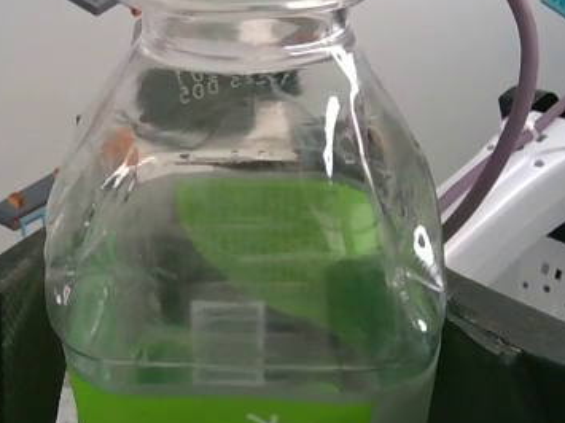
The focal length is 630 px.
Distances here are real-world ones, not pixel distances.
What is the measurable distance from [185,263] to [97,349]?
1.7 centimetres

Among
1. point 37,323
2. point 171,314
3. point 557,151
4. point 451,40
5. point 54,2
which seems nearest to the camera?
point 171,314

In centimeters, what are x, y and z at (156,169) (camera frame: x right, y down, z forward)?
(-1.8, -0.6, 8.6)

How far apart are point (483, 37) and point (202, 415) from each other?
721mm

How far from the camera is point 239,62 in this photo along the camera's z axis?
0.087 metres

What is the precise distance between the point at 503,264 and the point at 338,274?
0.320m

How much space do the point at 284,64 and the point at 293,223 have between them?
23 millimetres

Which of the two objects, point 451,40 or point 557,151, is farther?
point 451,40

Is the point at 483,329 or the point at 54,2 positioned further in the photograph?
the point at 54,2

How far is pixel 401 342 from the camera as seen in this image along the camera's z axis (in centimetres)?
9.1

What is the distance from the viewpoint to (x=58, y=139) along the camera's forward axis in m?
0.744

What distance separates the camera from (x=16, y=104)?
28.48 inches

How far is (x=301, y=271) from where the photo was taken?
86 millimetres

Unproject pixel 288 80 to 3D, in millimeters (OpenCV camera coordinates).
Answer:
(1, -19, 89)

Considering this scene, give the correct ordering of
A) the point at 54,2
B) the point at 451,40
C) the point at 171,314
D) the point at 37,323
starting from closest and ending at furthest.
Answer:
the point at 171,314 → the point at 37,323 → the point at 54,2 → the point at 451,40

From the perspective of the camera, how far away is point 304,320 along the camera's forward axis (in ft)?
0.284

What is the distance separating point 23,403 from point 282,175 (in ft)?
0.194

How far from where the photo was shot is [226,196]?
8.5 cm

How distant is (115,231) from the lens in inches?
3.37

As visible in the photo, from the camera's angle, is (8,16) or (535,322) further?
(8,16)

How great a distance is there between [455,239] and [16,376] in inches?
11.62

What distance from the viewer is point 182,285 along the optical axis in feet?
0.277

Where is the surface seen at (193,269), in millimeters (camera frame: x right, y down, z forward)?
(-12, 8, 84)
